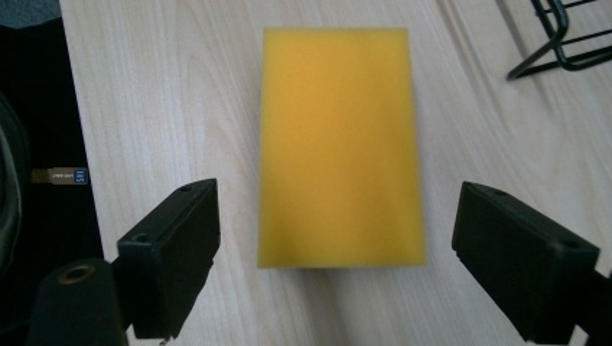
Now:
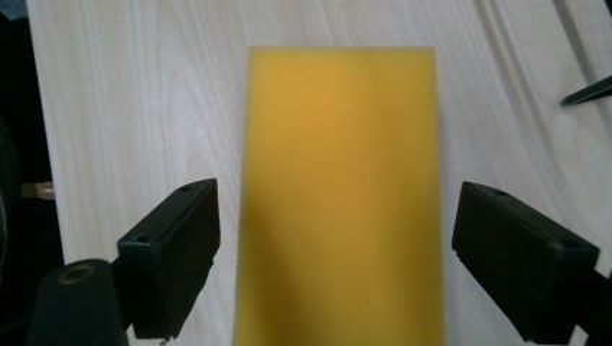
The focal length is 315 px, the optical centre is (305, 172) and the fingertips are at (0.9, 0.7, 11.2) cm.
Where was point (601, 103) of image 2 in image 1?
[535, 77]
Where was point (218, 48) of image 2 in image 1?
[229, 36]
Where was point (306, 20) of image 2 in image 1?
[303, 14]
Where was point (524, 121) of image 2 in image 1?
[479, 92]
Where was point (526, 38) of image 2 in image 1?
[477, 28]
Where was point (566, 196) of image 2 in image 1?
[513, 149]
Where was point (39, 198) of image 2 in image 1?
[49, 183]
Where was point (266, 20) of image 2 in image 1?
[269, 14]
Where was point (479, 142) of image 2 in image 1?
[446, 108]
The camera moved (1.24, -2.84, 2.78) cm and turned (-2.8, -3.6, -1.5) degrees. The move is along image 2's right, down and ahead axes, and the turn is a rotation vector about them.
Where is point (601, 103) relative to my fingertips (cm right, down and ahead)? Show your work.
In image 1: (535, 77)
Lens distortion: small
Without the rotation = (535, 77) rotated by (2.8, 3.6, 1.5) degrees = (574, 61)
Disparity in y = 61 - 103 = -42 px
Pixels from centre = 61 - 172 = -111 px
Depth = (focal length × move down - pixels from centre × move ahead) / disparity = (315 × (-2.84) - (-111) × 2.78) / (-42) = (-894.6 - (-308.58)) / (-42) = -586.02 / (-42) = 14.0 cm
Right of the camera = (x - centre x) × depth / focal length = (601 - 305) × 14.0 / 315 = 13.2 cm
Down from the camera = (y - centre y) × depth / focal length = (103 - 172) × 14.0 / 315 = -3.1 cm
Offset = (right, down, depth) - fingertips = (13.2, -3.1, 14.0) - (0.9, 0.7, 11.2) = (12.3, -3.8, 2.8) cm
Between the fingers? no
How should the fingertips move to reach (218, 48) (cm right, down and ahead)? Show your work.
In image 1: (229, 36)
Lens distortion: small
Without the rotation = (229, 36) rotated by (2.8, 3.6, 1.5) degrees = (252, 18)
Disparity in x = 252 - 218 = 34 px
Pixels from centre = 252 - 305 = -53 px
Depth = (focal length × move right - pixels from centre × move ahead) / disparity = (315 × 1.24 - (-53) × 2.78) / 34 = (390.6 - (-147.34)) / 34 = 537.94 / 34 = 15.8 cm
Right of the camera = (x - centre x) × depth / focal length = (218 - 305) × 15.8 / 315 = -4.4 cm
Down from the camera = (y - centre y) × depth / focal length = (48 - 172) × 15.8 / 315 = -6.2 cm
Offset = (right, down, depth) - fingertips = (-4.4, -6.2, 15.8) - (0.9, 0.7, 11.2) = (-5.3, -6.9, 4.6) cm
Between the fingers? no
